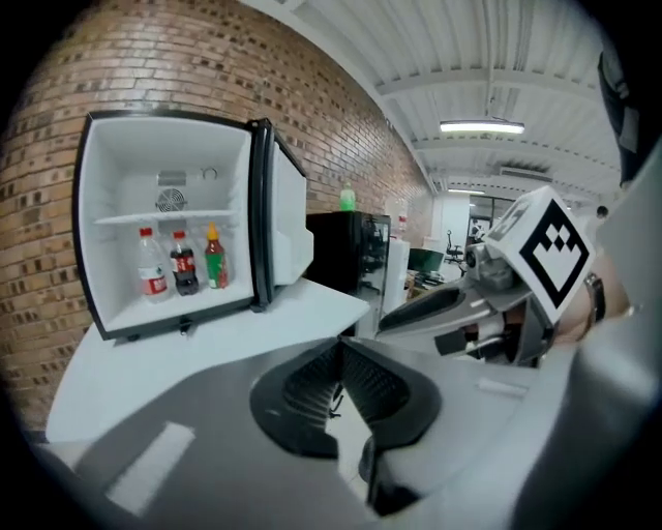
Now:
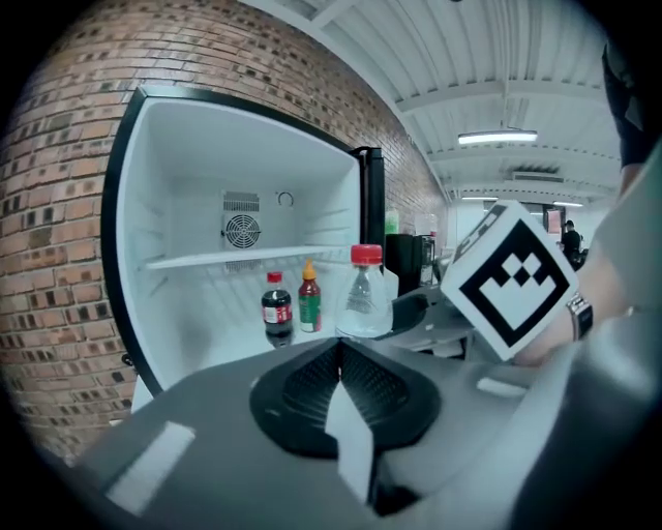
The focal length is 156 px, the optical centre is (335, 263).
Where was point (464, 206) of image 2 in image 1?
[451, 198]
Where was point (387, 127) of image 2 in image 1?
[357, 109]
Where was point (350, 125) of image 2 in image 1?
[307, 105]
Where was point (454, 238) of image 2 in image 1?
[439, 229]
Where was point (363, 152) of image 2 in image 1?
[254, 124]
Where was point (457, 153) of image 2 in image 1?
[443, 143]
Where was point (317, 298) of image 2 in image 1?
[218, 257]
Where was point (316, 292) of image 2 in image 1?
[218, 251]
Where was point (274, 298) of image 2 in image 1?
[179, 251]
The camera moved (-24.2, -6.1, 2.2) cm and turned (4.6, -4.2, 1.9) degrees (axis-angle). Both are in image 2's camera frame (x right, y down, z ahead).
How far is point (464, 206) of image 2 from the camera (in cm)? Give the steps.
Same point in image 1: (451, 198)
Lens distortion: too large to triangulate
Depth by eye ≈ 430.8 cm
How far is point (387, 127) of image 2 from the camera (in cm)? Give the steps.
Same point in image 1: (357, 109)
Lens distortion: too large to triangulate
Depth by eye ≈ 118.3 cm
